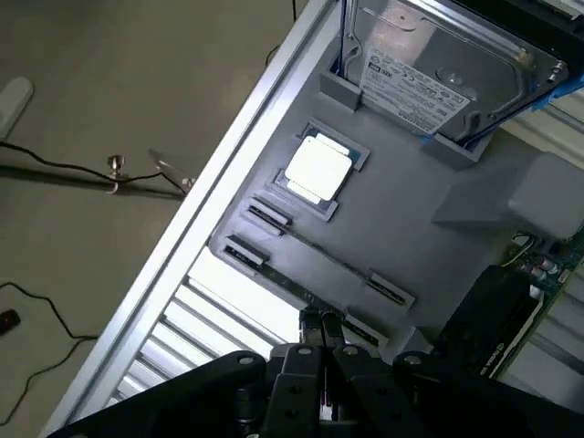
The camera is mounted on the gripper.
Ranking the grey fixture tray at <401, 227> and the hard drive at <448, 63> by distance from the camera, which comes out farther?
The grey fixture tray
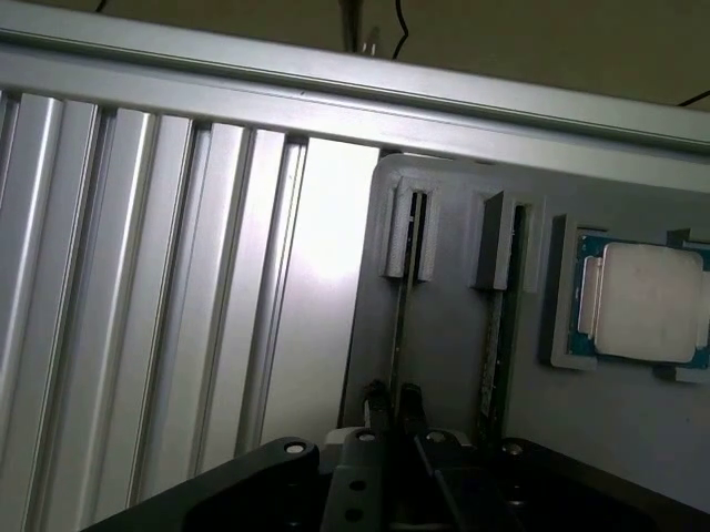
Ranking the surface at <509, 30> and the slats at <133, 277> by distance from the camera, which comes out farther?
The surface at <509, 30>
